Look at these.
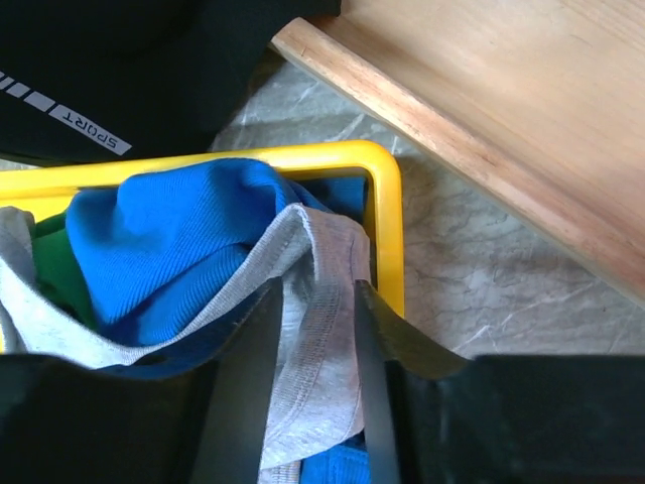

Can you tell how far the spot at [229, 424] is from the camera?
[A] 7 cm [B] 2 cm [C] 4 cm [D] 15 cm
[A]
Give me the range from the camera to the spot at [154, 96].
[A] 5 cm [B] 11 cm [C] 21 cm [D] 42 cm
[C]
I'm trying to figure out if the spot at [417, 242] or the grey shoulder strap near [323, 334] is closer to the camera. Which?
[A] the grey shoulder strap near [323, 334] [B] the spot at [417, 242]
[A]
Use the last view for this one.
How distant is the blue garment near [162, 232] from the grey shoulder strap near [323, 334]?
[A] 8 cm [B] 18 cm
[A]
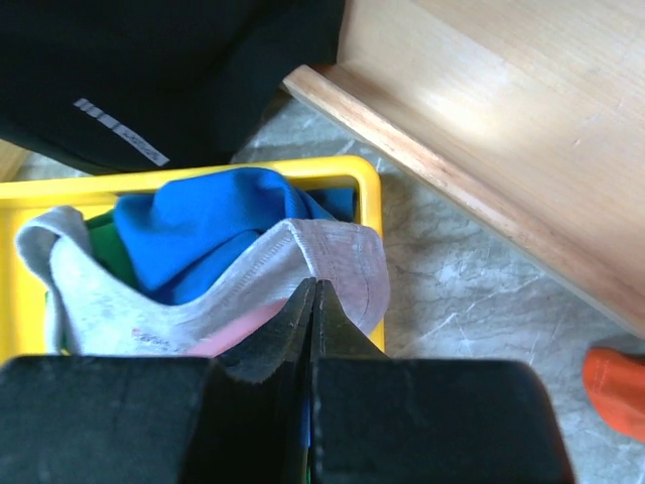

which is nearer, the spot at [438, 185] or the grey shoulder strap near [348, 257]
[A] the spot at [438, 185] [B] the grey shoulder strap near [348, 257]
[B]
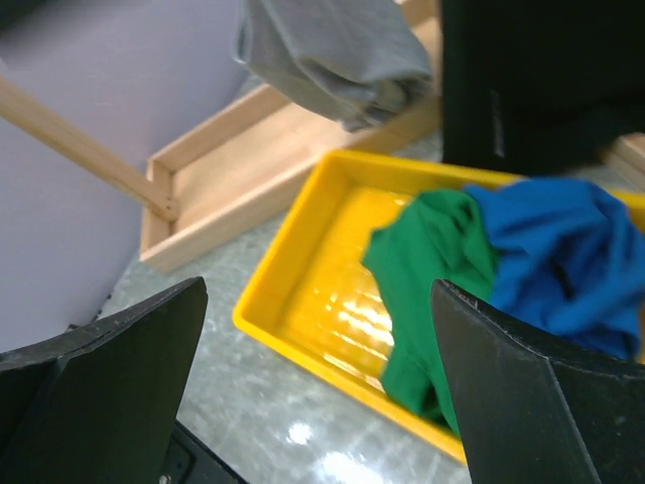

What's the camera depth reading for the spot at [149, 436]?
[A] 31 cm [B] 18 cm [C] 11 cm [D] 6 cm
[C]
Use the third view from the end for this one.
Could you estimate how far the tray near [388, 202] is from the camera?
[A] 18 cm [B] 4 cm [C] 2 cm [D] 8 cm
[A]
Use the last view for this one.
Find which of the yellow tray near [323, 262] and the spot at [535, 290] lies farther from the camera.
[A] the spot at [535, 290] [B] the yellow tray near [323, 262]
[B]
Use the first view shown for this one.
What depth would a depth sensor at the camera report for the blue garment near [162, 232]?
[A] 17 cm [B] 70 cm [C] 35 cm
[A]
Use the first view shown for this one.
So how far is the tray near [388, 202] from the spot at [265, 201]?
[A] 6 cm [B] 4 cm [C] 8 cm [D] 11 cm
[A]
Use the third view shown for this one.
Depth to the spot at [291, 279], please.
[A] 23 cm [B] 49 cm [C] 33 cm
[B]
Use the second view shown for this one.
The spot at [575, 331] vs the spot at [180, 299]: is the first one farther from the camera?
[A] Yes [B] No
[A]
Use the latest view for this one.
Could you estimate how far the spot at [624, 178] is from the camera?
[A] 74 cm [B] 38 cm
[B]
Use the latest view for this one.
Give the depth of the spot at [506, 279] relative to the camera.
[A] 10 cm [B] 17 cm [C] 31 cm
[C]
